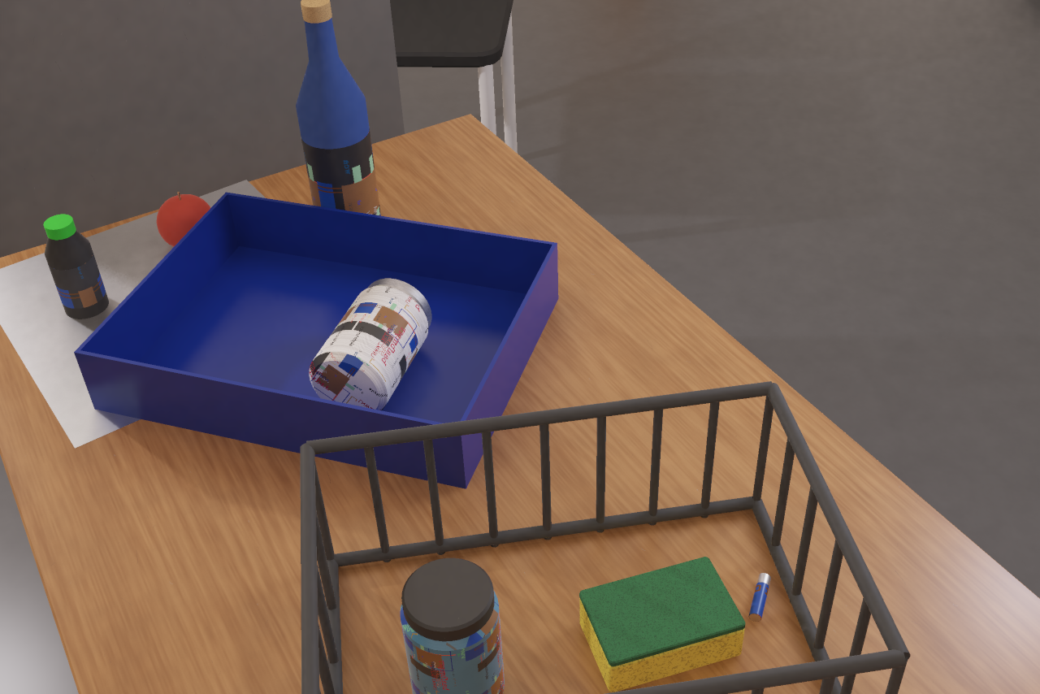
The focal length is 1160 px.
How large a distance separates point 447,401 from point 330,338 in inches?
5.19

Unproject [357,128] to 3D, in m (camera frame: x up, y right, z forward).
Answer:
(0.237, -0.177, 1.262)

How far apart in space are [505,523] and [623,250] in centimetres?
43.9

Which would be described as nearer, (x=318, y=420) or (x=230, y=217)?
(x=318, y=420)

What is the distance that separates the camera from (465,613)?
81.5cm

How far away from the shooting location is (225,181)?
1.800 meters

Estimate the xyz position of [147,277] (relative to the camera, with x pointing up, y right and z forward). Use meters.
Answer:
(0.073, -0.391, 1.219)

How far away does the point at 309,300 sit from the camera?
1.298 meters

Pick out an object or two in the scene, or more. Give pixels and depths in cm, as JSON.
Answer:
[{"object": "jar", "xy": [372, 345], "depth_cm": 111.1}, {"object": "battery", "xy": [760, 597], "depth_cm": 95.1}]

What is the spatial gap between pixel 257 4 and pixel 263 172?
0.269 meters

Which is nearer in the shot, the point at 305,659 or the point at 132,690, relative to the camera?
the point at 305,659

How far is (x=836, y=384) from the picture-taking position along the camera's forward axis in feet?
6.819

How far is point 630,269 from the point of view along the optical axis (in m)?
1.327

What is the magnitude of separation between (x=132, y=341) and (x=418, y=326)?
304 mm

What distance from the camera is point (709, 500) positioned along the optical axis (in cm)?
102.2

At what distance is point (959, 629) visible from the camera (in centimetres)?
93.3

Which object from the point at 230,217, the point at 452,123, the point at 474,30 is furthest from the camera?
the point at 474,30

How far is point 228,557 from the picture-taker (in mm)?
1018
